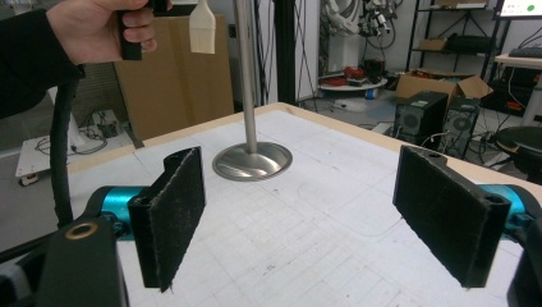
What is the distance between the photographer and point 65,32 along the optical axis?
30.1cm

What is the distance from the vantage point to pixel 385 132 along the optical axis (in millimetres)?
1812

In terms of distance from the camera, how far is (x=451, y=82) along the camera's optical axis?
229.6cm

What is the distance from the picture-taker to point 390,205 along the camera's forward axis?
385 millimetres

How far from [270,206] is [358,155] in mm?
217

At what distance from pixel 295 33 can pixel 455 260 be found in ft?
5.137

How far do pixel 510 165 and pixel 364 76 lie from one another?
169.1 centimetres

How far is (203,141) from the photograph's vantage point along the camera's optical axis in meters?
0.612

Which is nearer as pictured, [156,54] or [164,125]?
[156,54]

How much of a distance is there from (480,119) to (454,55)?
1.049 meters

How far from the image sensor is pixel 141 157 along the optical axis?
1.818 feet

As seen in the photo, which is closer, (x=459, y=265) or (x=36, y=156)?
(x=459, y=265)

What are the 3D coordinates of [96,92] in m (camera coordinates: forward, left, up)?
(2.297, 1.455, 0.501)

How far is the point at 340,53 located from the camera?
3073mm

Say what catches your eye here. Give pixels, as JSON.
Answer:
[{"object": "bristles", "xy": [203, 30]}]

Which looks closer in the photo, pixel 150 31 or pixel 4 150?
pixel 150 31

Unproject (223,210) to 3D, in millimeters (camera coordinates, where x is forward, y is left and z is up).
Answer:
(394, 68, -81)

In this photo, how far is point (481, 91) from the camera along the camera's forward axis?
2.308 meters
